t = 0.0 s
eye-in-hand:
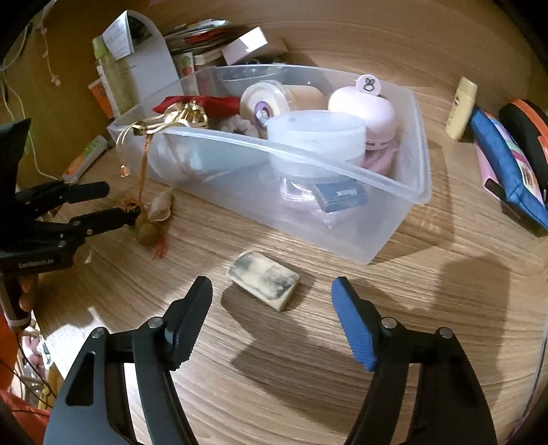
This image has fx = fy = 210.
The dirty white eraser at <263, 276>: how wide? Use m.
about 0.024 meters
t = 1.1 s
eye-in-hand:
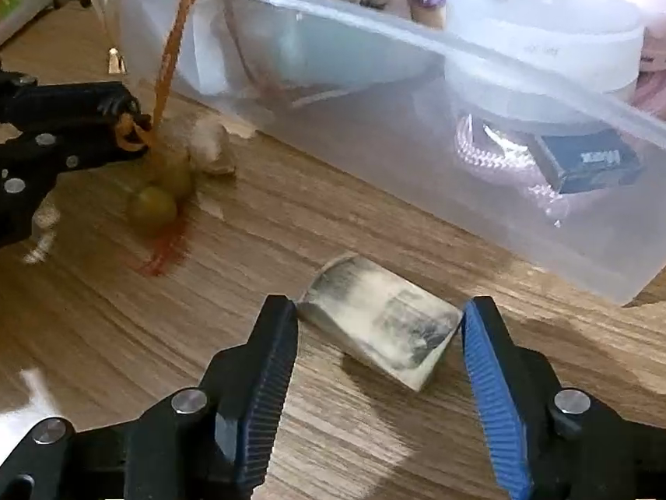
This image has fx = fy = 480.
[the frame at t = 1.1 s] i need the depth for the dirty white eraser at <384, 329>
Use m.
about 0.118 meters
